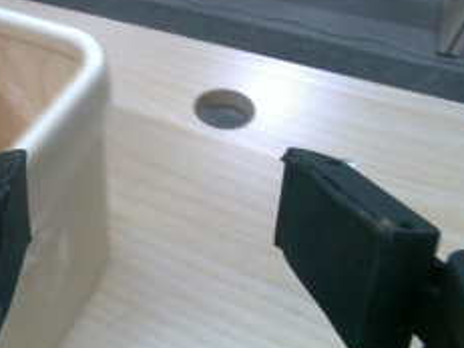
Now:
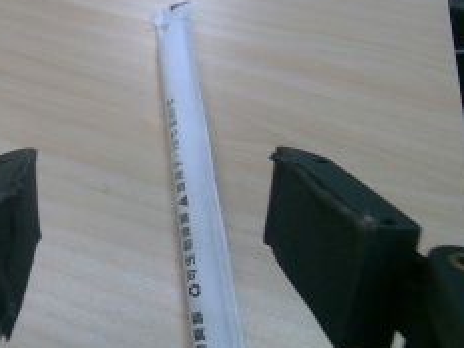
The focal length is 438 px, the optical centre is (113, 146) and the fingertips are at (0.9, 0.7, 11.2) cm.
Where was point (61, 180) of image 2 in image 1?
[258, 298]
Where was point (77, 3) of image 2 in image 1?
[255, 150]
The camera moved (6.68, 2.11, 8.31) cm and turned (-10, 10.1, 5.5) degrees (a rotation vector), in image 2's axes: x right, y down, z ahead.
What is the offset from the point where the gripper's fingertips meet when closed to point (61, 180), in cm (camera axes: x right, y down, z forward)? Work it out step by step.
Match in image 1: (258, 298)
Lens distortion: small
Without the rotation = (258, 298) rotated by (10, -10.1, -5.5) degrees = (181, 202)
Shift in x = 181 - 61 = 120 px
Pixels from centre = 181 - 113 = 68 px
Depth = (focal length · move right - pixels from centre · move ahead) / shift = (438 · 6.68 - 68 · 8.31) / 120 = (2925.84 - 565.08) / 120 = 2360.76 / 120 = 19.7 cm
Right of the camera = (x - centre x) · depth / focal length = (61 - 113) · 19.7 / 438 = -2.3 cm
Down from the camera = (y - centre y) · depth / focal length = (180 - 146) · 19.7 / 438 = 1.5 cm
From the fingertips = (right, down, depth) - fingertips = (-2.3, 1.5, 19.7) - (0.9, 0.7, 11.2) = (-3.2, 0.8, 8.5) cm
Between the fingers? no
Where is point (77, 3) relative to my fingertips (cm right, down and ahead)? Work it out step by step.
Match in image 1: (255, 150)
Lens distortion: small
Without the rotation = (255, 150) rotated by (10, -10.1, -5.5) degrees = (171, 64)
Shift in x = 171 - 77 = 94 px
Pixels from centre = 171 - 113 = 58 px
Depth = (focal length · move right - pixels from centre · move ahead) / shift = (438 · 6.68 - 58 · 8.31) / 94 = (2925.84 - 481.98) / 94 = 2443.86 / 94 = 26.0 cm
Right of the camera = (x - centre x) · depth / focal length = (77 - 113) · 26.0 / 438 = -2.1 cm
Down from the camera = (y - centre y) · depth / focal length = (3 - 146) · 26.0 / 438 = -8.5 cm
From the fingertips = (right, down, depth) - fingertips = (-2.1, -8.5, 26.0) - (0.9, 0.7, 11.2) = (-3.0, -9.2, 14.8) cm
Between the fingers? no
